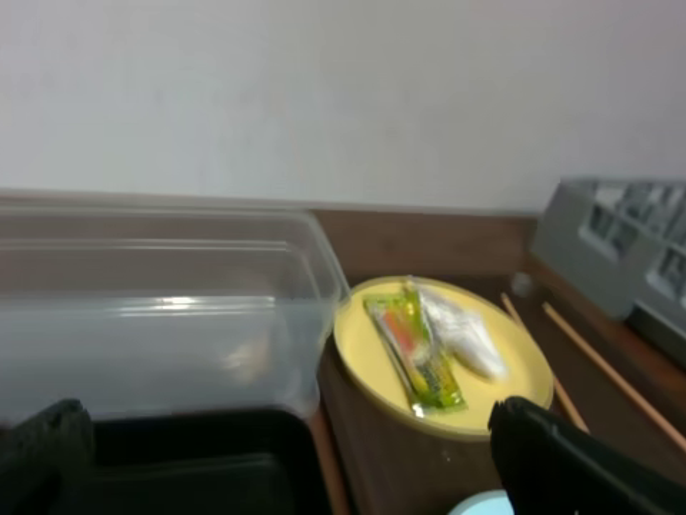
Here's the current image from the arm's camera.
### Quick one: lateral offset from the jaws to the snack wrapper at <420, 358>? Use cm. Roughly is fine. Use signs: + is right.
11

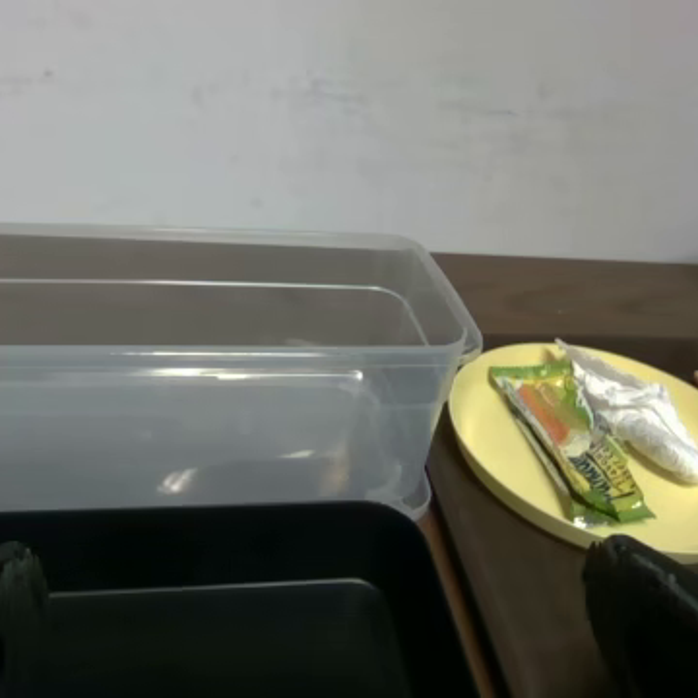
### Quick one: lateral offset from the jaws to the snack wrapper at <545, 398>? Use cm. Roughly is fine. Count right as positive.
15

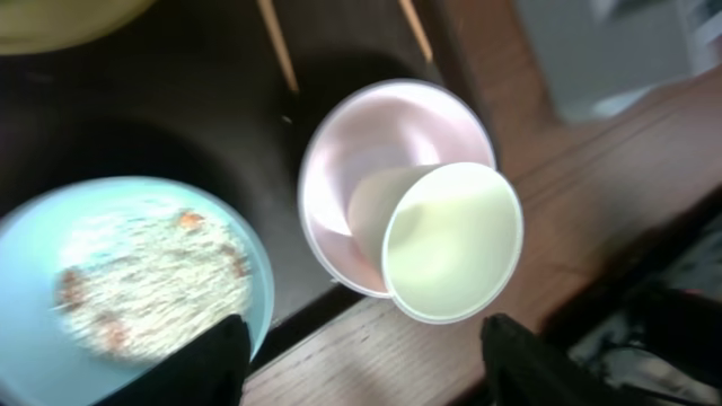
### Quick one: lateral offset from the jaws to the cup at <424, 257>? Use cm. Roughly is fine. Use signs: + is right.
4

